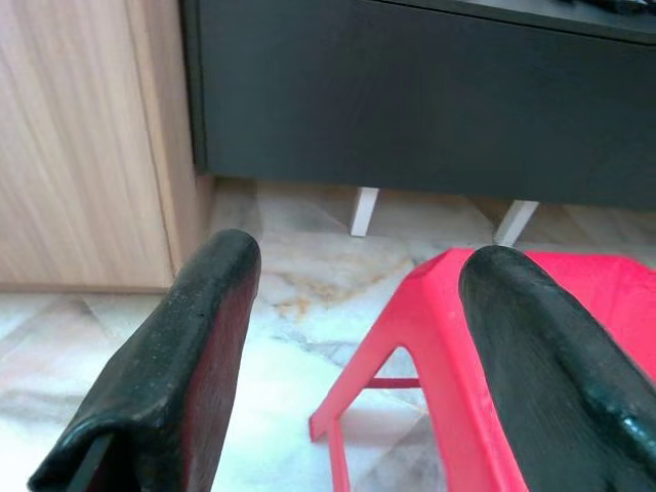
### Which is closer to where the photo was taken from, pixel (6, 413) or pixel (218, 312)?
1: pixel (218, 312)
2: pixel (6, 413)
1

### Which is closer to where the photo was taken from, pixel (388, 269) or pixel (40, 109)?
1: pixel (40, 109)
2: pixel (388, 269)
1

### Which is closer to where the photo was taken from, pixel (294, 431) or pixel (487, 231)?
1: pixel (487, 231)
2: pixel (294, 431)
2

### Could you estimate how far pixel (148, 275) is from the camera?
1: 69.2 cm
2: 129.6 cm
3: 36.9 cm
1

